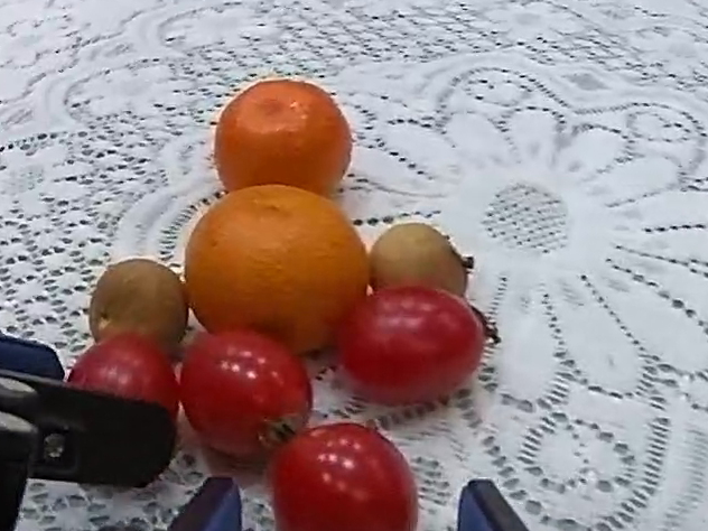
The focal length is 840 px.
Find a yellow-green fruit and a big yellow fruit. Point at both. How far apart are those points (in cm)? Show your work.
Yellow-green fruit: pixel (137, 296), depth ≈ 21.0 cm
Big yellow fruit: pixel (273, 260), depth ≈ 20.3 cm
Offset across the image ≈ 3.7 cm
Depth offset = 21.0 - 20.3 = 0.7 cm
Distance = √(offset across the image² + depth offset²) = √(3.7² + 0.7²) = 3.8 cm
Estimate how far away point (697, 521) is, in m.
0.182
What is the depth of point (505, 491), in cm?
19.1
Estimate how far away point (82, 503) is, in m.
0.187
